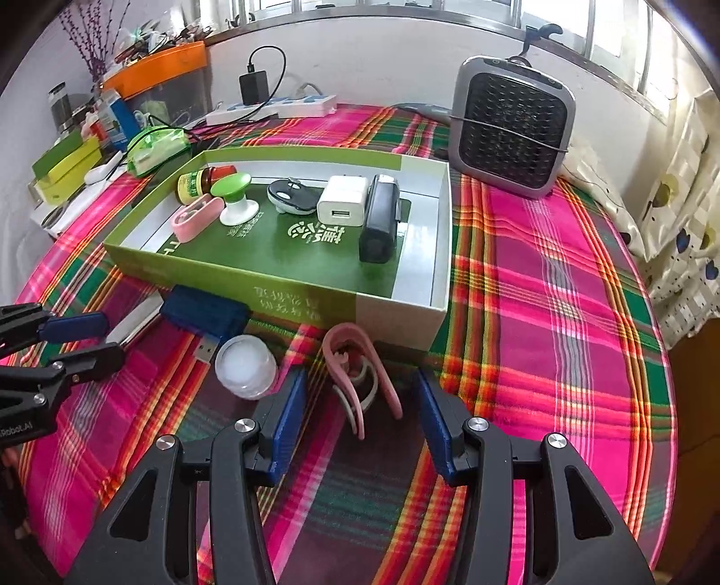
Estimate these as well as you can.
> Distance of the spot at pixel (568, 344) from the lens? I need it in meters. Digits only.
0.132
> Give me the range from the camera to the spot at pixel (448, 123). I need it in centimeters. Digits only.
35.4
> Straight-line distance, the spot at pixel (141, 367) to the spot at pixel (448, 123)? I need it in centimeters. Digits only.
47.8
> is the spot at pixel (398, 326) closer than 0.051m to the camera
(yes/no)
No
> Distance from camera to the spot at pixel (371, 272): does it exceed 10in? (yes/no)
No
